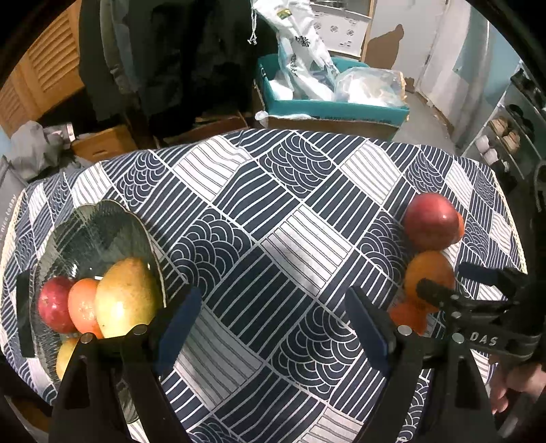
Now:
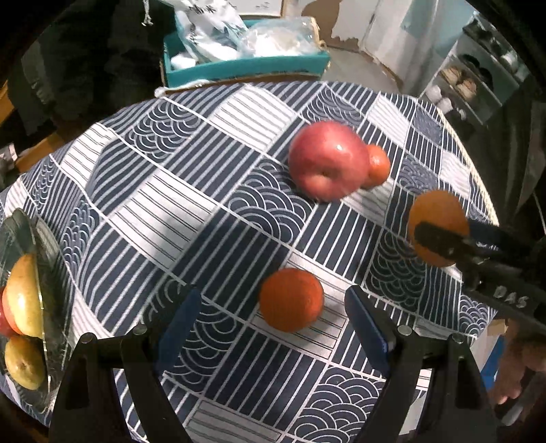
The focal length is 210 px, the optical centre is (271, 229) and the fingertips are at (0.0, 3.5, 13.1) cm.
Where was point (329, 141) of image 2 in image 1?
[441, 213]
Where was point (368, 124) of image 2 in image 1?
[446, 187]
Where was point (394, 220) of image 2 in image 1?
[459, 271]
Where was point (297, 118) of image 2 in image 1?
[401, 178]
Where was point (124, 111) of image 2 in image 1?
[249, 132]
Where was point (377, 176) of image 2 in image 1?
[458, 237]
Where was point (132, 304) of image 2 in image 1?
[280, 326]
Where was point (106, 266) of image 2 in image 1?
[257, 290]
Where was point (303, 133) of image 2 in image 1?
[420, 200]
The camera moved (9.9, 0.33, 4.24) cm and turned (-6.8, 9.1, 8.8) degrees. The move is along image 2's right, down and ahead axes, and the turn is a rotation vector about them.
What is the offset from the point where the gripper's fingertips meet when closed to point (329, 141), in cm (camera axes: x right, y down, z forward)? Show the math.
Match in image 1: (441, 213)
Lens distortion: too large to triangulate
Depth by eye ≈ 14.1 cm
Right of the camera ≈ 4.3 cm
Down from the camera ≈ -6.5 cm
Offset = (right, down, depth) - fingertips = (4.3, -6.5, 14.1) - (0.0, 3.5, 13.1) = (4.3, -10.0, 1.0) cm
Is that point where the fingertips would close? no
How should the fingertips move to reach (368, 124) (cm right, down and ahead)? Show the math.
Match in image 1: (446, 187)
Lens distortion: too large to triangulate
Depth by eye ≈ 24.1 cm
Right of the camera ≈ 13.3 cm
Down from the camera ≈ -14.6 cm
Offset = (right, down, depth) - fingertips = (13.3, -14.6, 24.1) - (0.0, 3.5, 13.1) = (13.3, -18.1, 11.0) cm
Is that point where the fingertips would close? no
